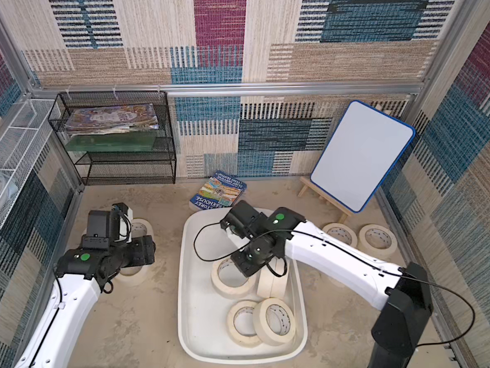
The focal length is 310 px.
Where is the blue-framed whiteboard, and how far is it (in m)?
(366, 142), 0.867 m
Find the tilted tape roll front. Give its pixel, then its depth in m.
(274, 322), 0.875 m
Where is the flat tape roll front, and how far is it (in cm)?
(243, 340), 81.9 cm
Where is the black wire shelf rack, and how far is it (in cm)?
(139, 150), 95.5 cm
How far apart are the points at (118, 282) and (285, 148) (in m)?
0.753
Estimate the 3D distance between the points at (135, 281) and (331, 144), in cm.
76.9
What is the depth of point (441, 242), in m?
0.935
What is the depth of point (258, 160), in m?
1.222
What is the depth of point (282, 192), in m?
1.195
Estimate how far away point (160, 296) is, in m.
0.936
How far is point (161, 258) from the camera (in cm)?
101.6
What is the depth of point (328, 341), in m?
0.851
